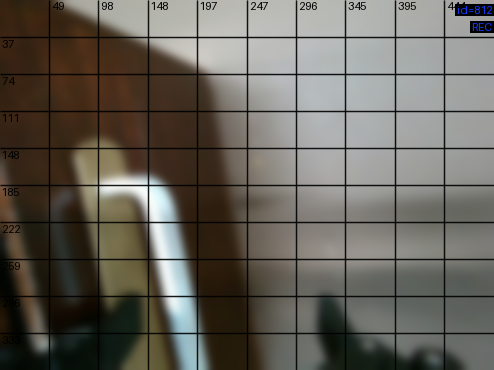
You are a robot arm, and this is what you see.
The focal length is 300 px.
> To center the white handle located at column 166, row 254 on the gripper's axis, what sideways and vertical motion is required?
left: 2.7 cm, then up: 3.5 cm
